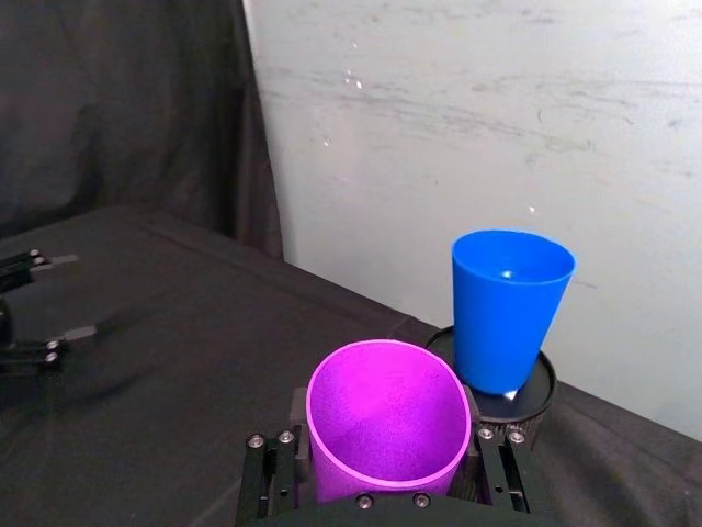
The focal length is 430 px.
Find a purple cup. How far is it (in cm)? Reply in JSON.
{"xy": [388, 414], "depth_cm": 16.8}
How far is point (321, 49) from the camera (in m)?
0.748
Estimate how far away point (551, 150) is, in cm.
56.5
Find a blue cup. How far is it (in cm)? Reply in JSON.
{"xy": [502, 318], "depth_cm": 22.0}
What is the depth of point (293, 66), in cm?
80.6
